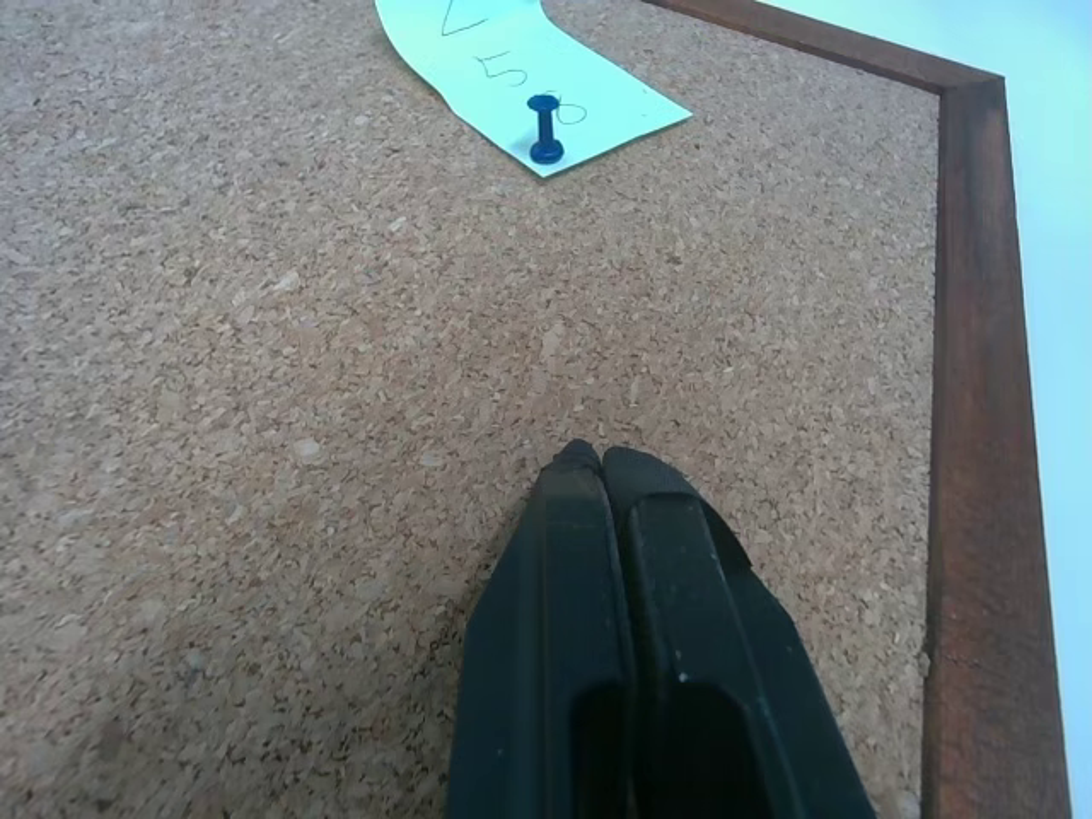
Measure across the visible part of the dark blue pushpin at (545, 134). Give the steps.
Actual size ≈ 1.4 cm
Edge pixels: (544, 94), (547, 164)
Apparent size = √((547 - 544)² + (164 - 94)²) = 70 px
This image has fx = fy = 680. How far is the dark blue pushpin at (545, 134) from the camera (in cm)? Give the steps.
Distance = focal length · actual size / apparent size = 680 · 1.4 / 70 = 13.6 cm
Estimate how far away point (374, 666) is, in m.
0.086
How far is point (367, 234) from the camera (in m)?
0.130
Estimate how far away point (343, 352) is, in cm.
11.4
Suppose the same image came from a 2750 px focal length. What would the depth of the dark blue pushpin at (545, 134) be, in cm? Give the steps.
Distance = focal length · actual size / apparent size = 2750 · 1.4 / 70 = 55.0 cm
